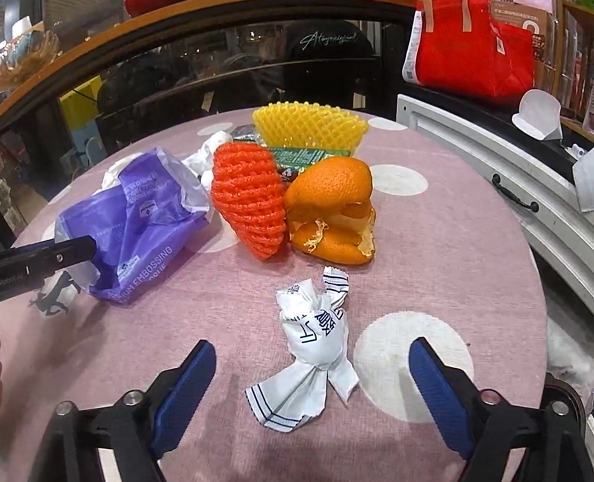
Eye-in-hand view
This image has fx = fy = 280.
The twisted white wrapper seen at <312, 339> sits 5 inches from the camera.
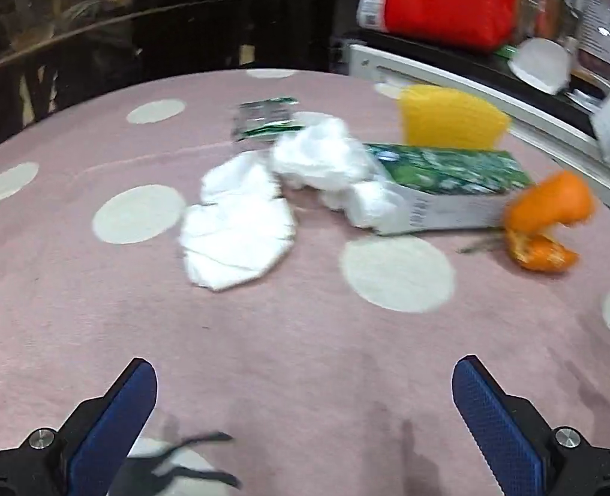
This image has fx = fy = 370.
Pixel <113, 162> sits 12 inches from the camera.
